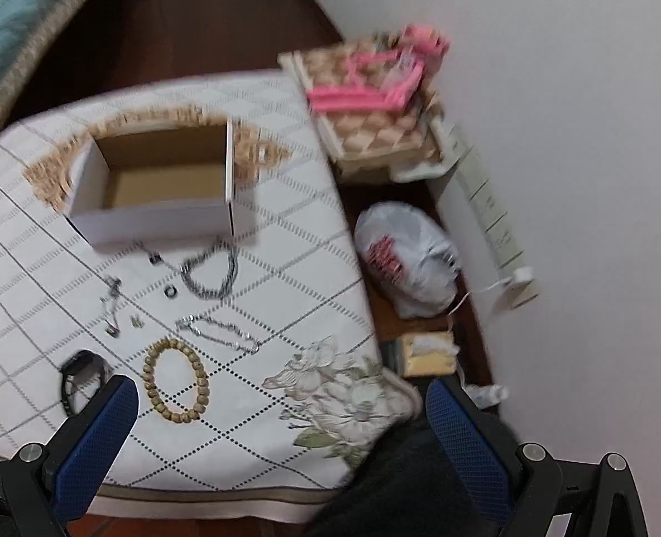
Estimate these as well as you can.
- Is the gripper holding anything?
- No, it's empty.
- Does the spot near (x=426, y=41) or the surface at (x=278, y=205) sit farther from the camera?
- the spot near (x=426, y=41)
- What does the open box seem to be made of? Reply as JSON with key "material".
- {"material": "cardboard"}
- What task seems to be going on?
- Putting jewelry into a box
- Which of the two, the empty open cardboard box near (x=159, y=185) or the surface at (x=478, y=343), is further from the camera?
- the surface at (x=478, y=343)
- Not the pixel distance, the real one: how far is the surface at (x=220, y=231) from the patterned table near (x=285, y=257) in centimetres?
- 7.7 centimetres
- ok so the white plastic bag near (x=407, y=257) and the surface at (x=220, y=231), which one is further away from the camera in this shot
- the white plastic bag near (x=407, y=257)
